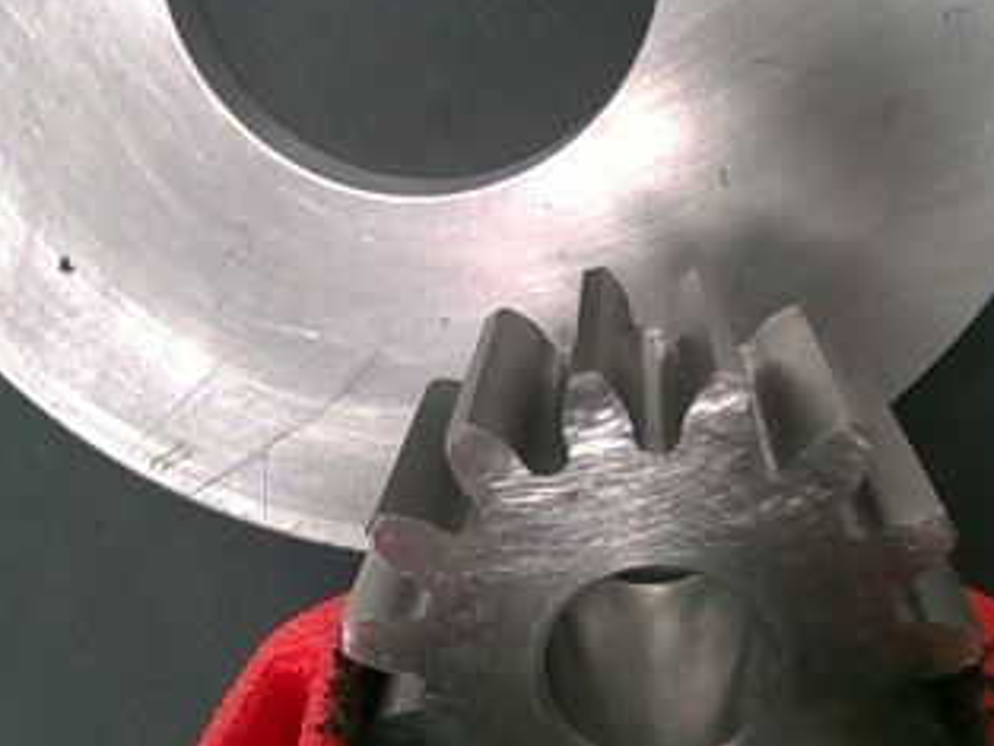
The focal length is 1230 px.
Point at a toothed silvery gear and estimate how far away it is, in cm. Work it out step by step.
Pixel: (712, 706)
Opposite edges: (396, 717), (918, 470)
Size in the image = √((918 - 396)² + (717 - 470)²) = 577 px
Physical size ≈ 3.8 cm
Depth = focal length · physical size / size in the image = 1230 · 3.8 / 577 = 8.1 cm
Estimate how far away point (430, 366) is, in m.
0.132
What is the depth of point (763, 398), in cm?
8.4
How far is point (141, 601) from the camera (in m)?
0.154
